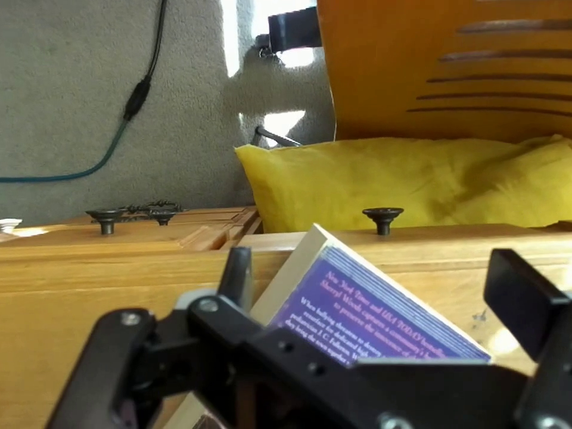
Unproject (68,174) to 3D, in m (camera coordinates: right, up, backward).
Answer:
(-0.488, 0.089, -0.982)

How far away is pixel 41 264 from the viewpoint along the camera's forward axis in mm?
249

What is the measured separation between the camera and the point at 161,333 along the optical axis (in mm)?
111

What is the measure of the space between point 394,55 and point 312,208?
0.642ft

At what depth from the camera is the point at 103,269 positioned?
0.25 metres

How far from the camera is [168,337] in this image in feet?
0.36

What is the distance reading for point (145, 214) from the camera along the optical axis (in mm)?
659

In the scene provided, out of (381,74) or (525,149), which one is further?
(525,149)

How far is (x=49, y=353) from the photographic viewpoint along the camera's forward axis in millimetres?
244

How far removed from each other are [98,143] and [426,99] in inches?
30.70

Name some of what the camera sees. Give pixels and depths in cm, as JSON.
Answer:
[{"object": "wooden chair", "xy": [496, 66], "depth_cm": 36.5}, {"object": "book", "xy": [354, 303], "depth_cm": 20.9}, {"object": "yellow pillow", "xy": [418, 185], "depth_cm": 52.5}]

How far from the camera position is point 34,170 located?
38.68 inches

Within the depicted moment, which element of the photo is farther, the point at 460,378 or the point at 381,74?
the point at 381,74

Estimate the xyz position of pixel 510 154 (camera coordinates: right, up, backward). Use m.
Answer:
(0.273, 0.073, -0.532)

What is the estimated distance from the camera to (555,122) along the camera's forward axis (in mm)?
484

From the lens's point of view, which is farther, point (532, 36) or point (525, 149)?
point (525, 149)

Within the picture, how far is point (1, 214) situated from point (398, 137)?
908 mm
